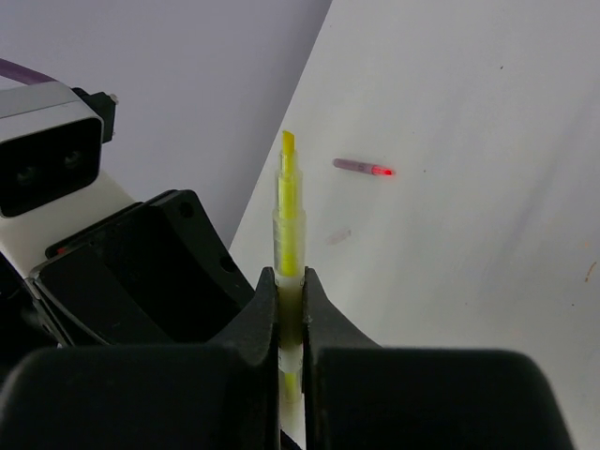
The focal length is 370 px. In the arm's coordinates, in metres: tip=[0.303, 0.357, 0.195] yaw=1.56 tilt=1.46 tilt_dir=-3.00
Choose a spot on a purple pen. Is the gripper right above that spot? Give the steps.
Purple pen: at (347, 164)
Spot straight below the gripper: (515, 336)
Error right in the image ≈ -0.128 m
Error up in the image ≈ 0.228 m
Image right, in the arm's axes = (cos(yaw), sin(yaw)) = (cos(1.56), sin(1.56)) = (0.011, 1.000)
Image up, in the arm's axes = (-sin(yaw), cos(yaw)) = (-1.000, 0.011)
Move = error right * image right + error up * image up = -0.128 * (0.011, 1.000) + 0.228 * (-1.000, 0.011) = (-0.229, -0.125) m
New position = tip + move = (0.303, 0.357) + (-0.229, -0.125) = (0.074, 0.232) m
Length of the move = sqrt((-0.229)^2 + (-0.125)^2) = 0.261 m
Lined up (within 0.02 m)? 0.261 >= 0.02, so no
